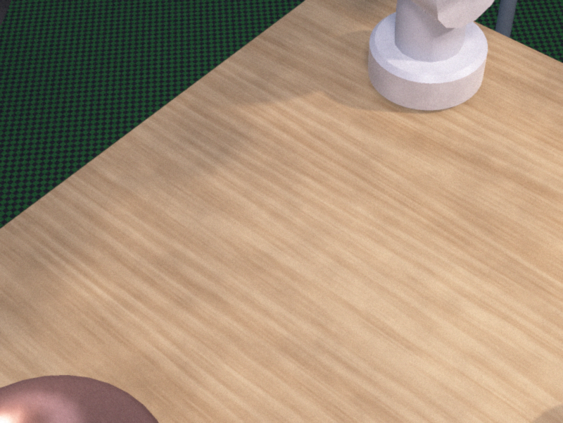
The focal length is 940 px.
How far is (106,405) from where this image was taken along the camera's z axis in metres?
0.542

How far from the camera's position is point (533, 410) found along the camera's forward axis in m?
0.549

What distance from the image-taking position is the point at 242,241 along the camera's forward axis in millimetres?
637

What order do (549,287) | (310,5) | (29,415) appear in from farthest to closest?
(310,5) → (549,287) → (29,415)

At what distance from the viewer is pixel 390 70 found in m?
0.696

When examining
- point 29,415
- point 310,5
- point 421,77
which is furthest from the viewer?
point 310,5

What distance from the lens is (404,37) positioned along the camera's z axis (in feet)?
2.267

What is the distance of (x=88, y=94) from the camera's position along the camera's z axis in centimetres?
186.2

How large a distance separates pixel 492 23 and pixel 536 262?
1438mm

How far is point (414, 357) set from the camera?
0.574 metres

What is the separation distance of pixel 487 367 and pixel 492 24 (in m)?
1.510

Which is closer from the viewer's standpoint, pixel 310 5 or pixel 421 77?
pixel 421 77

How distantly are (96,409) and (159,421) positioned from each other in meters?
0.037

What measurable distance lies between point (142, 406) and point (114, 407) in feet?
0.057

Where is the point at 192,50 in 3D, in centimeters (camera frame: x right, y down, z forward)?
(-18.3, -33.1, 193.9)

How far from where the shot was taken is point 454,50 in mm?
696

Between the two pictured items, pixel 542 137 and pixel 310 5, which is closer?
pixel 542 137

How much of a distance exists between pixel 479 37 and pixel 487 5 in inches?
1.98

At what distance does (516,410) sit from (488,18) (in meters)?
1.547

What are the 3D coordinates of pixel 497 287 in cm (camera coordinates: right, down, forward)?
(13.9, 4.9, 60.6)

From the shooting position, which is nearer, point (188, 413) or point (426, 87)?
point (188, 413)

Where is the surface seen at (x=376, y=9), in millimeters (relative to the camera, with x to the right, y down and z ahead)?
(80, -170, 794)

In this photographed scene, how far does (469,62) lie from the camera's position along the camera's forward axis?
0.695m
